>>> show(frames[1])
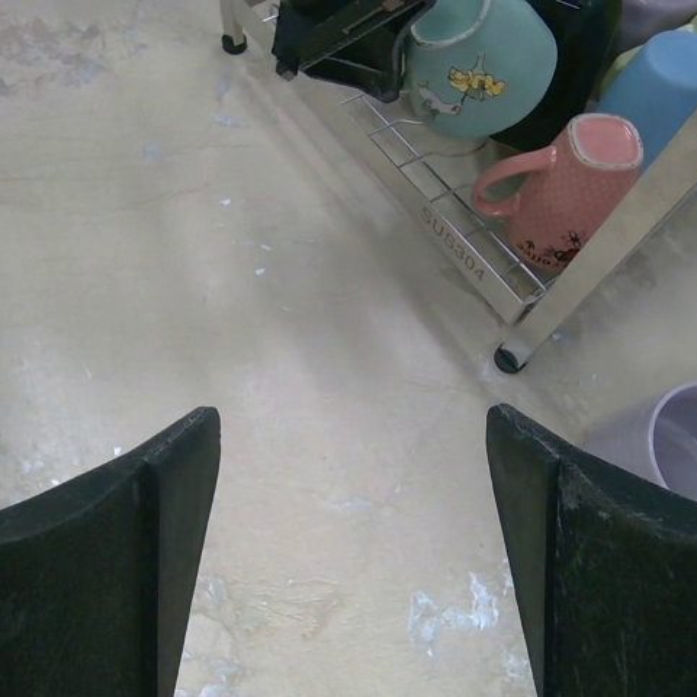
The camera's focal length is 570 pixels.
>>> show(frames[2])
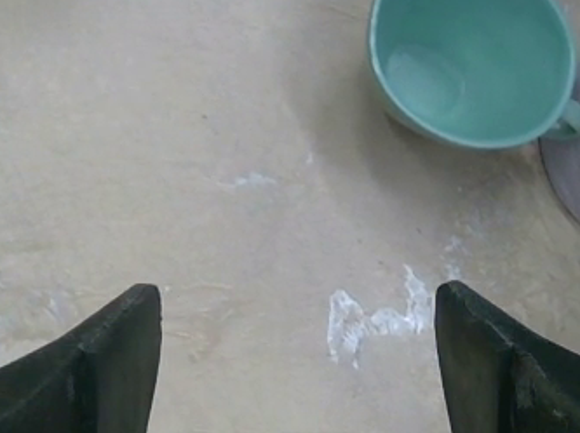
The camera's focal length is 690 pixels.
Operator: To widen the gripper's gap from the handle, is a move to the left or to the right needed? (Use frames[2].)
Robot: left
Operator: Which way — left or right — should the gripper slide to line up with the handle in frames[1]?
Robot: right
